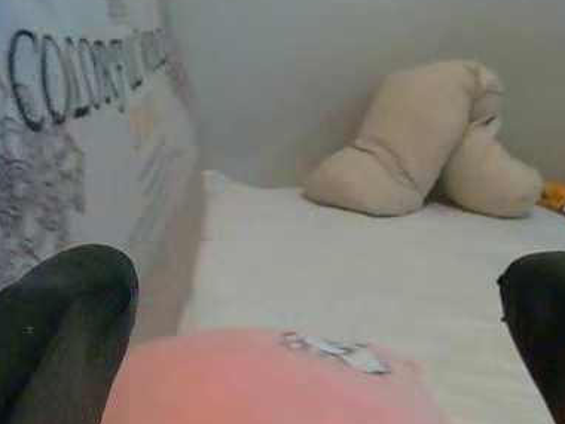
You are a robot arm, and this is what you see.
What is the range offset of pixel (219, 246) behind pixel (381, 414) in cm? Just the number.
59.9

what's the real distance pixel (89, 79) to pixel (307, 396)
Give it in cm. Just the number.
31.3

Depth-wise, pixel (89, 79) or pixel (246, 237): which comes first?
pixel (89, 79)

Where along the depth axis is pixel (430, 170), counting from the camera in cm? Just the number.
119.8

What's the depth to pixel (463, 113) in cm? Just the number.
119.4

